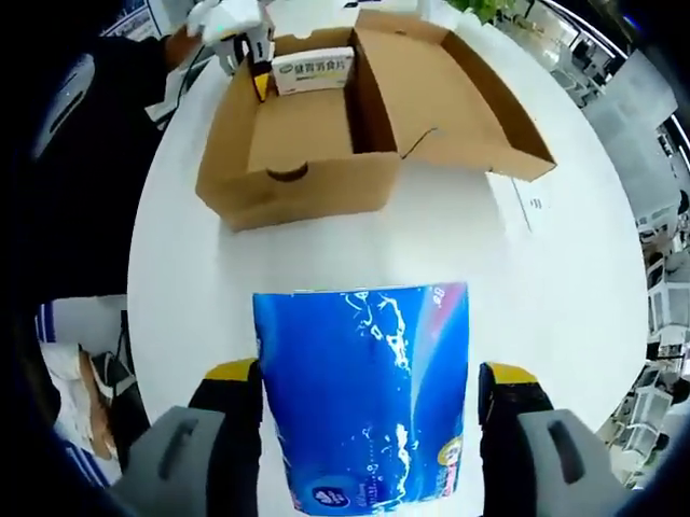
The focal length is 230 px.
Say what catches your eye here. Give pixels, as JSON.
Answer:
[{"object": "white worktop", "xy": [561, 281]}]

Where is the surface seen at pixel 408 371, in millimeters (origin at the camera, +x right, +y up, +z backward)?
(18, -42, -80)

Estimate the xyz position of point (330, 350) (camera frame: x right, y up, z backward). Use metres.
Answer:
(-0.012, -0.033, -0.081)

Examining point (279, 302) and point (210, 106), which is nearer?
point (279, 302)

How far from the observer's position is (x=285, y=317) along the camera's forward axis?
85 mm

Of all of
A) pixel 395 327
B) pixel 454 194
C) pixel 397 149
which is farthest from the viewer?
pixel 454 194

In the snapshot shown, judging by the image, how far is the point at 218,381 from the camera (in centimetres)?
7.1

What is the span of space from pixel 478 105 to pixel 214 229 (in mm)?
343

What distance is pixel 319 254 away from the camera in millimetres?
219

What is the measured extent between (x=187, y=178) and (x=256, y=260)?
7.23 inches

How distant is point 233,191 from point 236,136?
105 millimetres

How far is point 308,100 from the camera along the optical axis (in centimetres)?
26.2

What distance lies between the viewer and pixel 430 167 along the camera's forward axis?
24.7 cm

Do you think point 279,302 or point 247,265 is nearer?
point 279,302

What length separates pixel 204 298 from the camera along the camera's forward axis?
0.671 ft

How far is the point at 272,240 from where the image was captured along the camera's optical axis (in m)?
0.220

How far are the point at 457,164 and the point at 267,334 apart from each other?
0.569 ft

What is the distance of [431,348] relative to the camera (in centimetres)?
8.4
